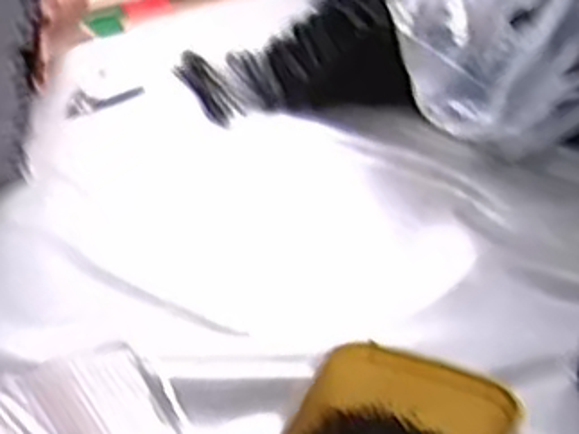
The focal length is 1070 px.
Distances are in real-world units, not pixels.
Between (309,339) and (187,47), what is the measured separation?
53.5 centimetres

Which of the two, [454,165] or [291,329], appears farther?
[454,165]

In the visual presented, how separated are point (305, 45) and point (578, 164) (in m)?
0.372

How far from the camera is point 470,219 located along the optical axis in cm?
118.4

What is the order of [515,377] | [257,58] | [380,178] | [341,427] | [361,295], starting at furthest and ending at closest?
1. [257,58]
2. [380,178]
3. [361,295]
4. [515,377]
5. [341,427]

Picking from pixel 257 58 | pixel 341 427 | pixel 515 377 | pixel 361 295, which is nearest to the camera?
pixel 341 427

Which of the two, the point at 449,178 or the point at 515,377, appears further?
the point at 449,178

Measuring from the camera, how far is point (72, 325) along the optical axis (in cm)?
94.9

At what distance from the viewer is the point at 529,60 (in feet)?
3.904

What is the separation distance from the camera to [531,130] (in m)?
1.229

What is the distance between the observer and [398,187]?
121.3 centimetres

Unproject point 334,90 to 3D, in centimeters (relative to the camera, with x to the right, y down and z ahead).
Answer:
(5.5, -15.8, 134.7)

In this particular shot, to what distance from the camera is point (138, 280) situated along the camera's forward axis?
3.644 feet

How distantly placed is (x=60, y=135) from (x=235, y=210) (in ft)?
0.763

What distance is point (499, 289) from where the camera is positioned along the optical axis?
1.079 meters

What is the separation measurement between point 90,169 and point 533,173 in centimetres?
53.4

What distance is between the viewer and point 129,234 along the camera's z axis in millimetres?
1146

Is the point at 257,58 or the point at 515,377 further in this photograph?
the point at 257,58

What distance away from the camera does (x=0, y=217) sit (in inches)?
42.94

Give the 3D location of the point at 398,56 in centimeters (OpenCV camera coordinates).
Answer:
(12.8, -18.9, 128.1)

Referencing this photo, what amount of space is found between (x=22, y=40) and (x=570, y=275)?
1.969 ft

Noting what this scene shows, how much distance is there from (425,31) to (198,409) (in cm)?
65.0

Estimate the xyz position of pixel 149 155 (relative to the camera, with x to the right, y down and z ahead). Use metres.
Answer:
(-0.163, -0.072, 1.236)
